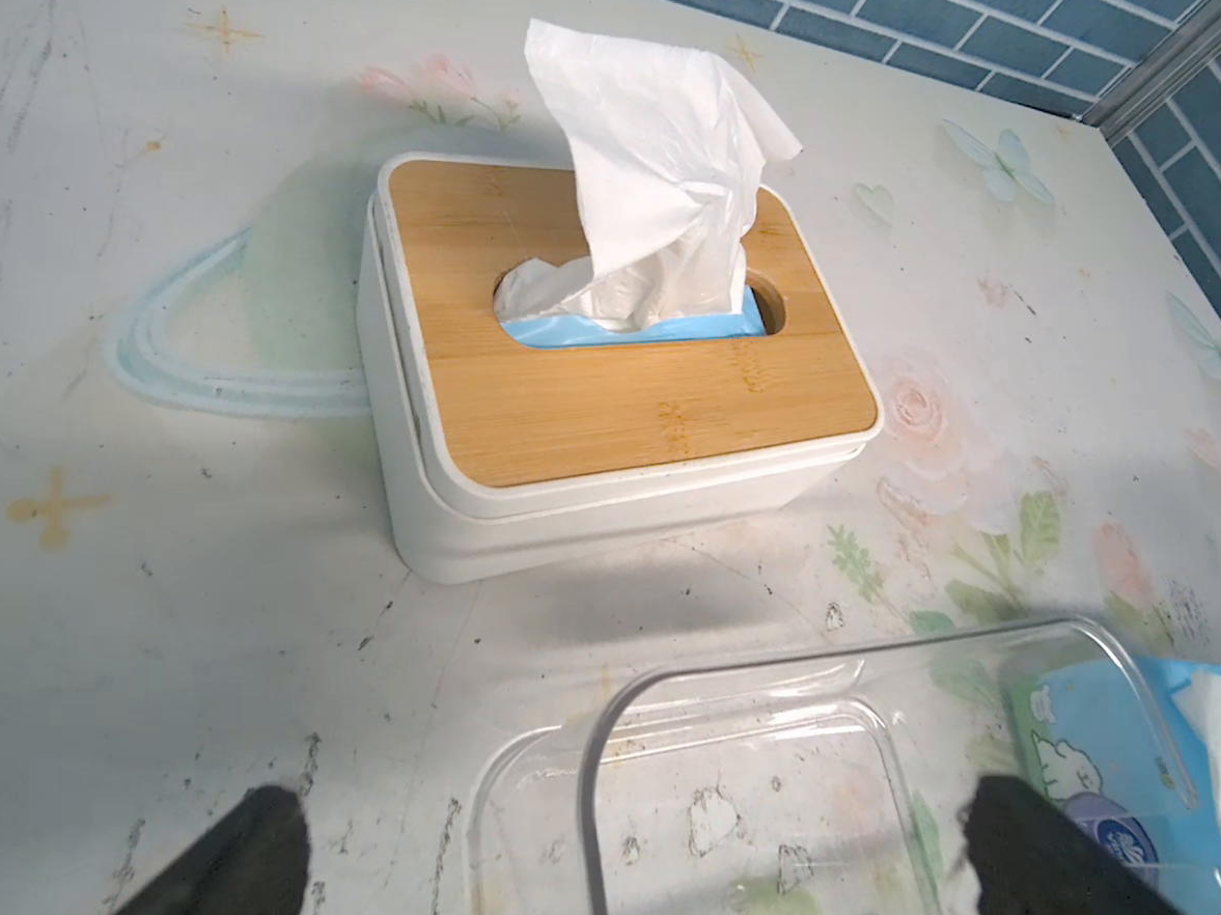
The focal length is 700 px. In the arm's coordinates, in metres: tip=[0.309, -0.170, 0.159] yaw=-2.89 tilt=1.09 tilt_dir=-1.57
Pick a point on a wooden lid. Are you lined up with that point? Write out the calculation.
Wooden lid: at (546, 414)
Spot straight below the gripper: (430, 835)
Error right in the picture ≈ 0.006 m
Error up in the picture ≈ 0.099 m
Picture right, in the arm's axes = (cos(yaw), sin(yaw)) = (cos(-2.89), sin(-2.89)) = (-0.969, -0.249)
Picture up, in the arm's axes = (-sin(yaw), cos(yaw)) = (0.249, -0.969)
Move = error right * picture right + error up * picture up = 0.006 * (-0.969, -0.249) + 0.099 * (0.249, -0.969) = (0.019, -0.097) m
New position = tip + move = (0.309, -0.170) + (0.019, -0.097) = (0.328, -0.267) m
Distance to move = sqrt(0.019^2 + (-0.097)^2) = 0.099 m
Lined up (within 0.02 m)? 0.099 >= 0.02, so no
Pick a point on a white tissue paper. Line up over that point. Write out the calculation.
White tissue paper: at (670, 129)
Spot straight below the gripper: (430, 835)
Error right in the picture ≈ 0.016 m
Error up in the picture ≈ 0.152 m
Picture right, in the arm's axes = (cos(yaw), sin(yaw)) = (cos(-2.89), sin(-2.89)) = (-0.969, -0.249)
Picture up, in the arm's axes = (-sin(yaw), cos(yaw)) = (0.249, -0.969)
Move = error right * picture right + error up * picture up = 0.016 * (-0.969, -0.249) + 0.152 * (0.249, -0.969) = (0.022, -0.151) m
New position = tip + move = (0.309, -0.170) + (0.022, -0.151) = (0.331, -0.321) m
Distance to move = sqrt(0.022^2 + (-0.151)^2) = 0.153 m
Lined up to begin with (within 0.02 m)? 0.153 >= 0.02, so no
